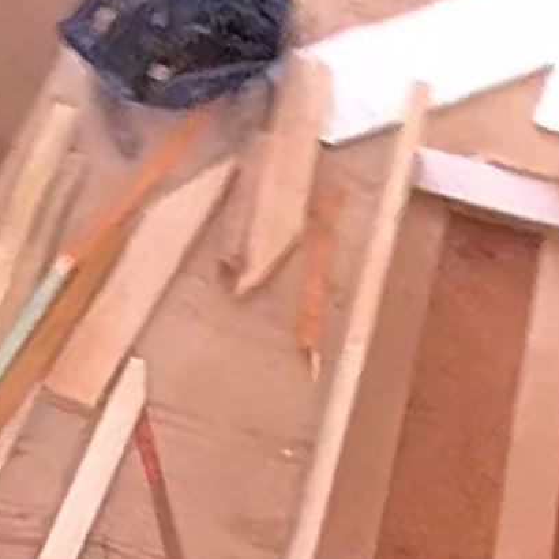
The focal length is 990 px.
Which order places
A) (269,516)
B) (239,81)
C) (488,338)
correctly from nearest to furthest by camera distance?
(269,516)
(488,338)
(239,81)

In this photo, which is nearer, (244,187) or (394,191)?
(394,191)

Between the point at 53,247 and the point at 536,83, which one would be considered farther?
the point at 536,83

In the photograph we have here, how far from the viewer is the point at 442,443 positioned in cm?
81.6

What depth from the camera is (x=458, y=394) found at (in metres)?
0.83

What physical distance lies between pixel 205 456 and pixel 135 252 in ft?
0.64

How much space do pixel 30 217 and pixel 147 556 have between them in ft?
1.03

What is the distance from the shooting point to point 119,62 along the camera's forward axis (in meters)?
0.94

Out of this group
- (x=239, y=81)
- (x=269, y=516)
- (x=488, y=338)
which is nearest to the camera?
(x=269, y=516)

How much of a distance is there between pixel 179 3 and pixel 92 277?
0.942ft

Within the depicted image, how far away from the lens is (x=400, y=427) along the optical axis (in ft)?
2.64

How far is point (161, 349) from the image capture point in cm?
83.6

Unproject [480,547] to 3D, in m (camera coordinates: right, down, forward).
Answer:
(0.157, 0.209, 0.784)

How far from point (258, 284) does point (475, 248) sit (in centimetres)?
20.3

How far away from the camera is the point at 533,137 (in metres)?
1.00

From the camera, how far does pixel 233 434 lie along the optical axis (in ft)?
2.65

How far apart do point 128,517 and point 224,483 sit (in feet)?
0.26

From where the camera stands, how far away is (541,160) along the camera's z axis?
991mm

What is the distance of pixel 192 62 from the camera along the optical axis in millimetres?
957

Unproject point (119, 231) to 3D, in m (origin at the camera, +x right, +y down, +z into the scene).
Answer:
(-0.143, -0.043, 0.877)

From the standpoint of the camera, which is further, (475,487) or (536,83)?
(536,83)

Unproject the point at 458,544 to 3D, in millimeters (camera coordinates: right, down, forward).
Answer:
(140, 208, 786)

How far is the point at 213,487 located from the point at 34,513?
0.14m
